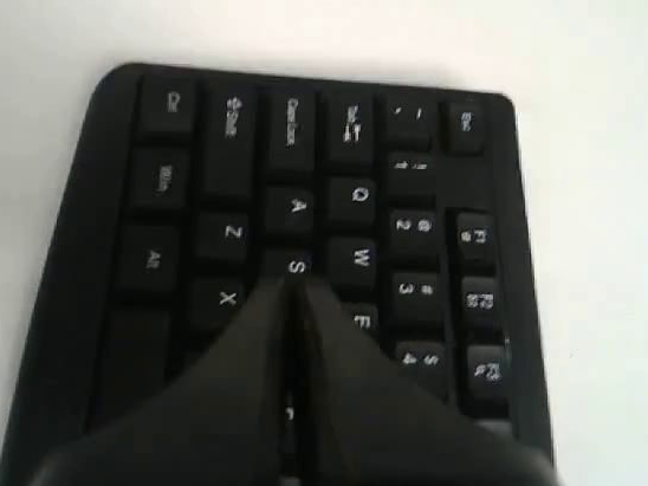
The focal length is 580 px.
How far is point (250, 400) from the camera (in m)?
0.069
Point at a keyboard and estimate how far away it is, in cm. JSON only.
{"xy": [218, 180], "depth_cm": 17.2}
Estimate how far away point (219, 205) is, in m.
0.171
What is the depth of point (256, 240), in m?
0.169
